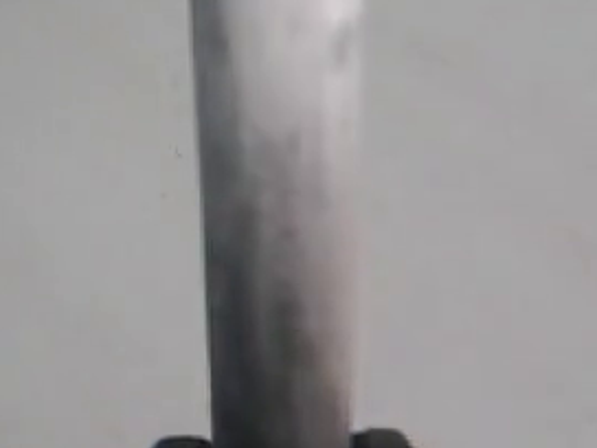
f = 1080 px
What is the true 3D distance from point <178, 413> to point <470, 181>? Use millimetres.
Around 126 millimetres.

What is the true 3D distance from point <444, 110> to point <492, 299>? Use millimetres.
Around 57 millimetres.

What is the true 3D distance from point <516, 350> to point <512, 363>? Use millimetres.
Around 4 millimetres.

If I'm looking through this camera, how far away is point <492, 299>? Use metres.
Around 0.318 metres.

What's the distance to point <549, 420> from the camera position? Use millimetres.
Around 317 millimetres.

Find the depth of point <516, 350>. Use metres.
Around 0.318 metres.

